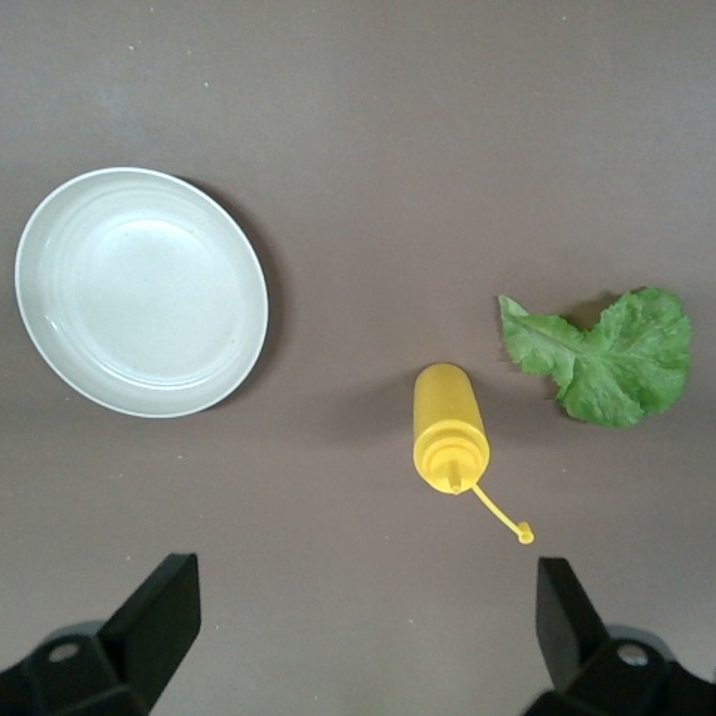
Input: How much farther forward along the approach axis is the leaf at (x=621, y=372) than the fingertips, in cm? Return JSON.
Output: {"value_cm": 31.4}
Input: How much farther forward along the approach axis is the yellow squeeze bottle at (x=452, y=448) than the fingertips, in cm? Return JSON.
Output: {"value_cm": 18.3}
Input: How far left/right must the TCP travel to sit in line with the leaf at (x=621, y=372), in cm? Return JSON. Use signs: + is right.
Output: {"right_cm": 18.7}
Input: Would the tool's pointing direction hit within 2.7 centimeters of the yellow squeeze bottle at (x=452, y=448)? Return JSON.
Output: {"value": false}
